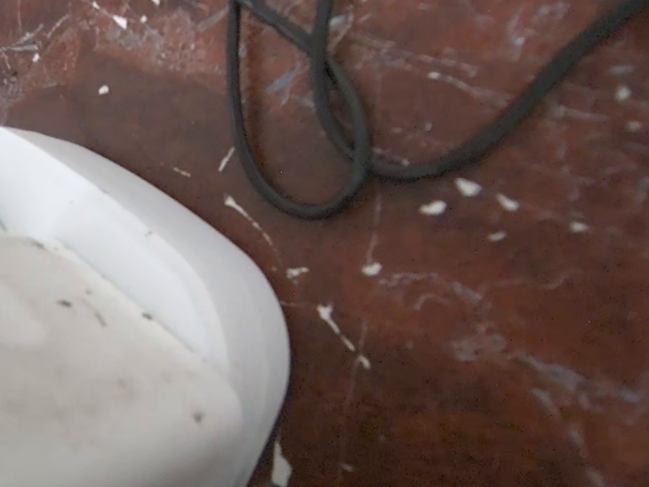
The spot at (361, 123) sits 10cm from the camera.
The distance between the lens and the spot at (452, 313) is 10cm.
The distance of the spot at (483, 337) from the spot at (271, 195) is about 4cm.
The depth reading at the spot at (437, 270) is 10cm.
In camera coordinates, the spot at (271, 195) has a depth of 11cm.
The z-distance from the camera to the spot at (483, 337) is 10cm.
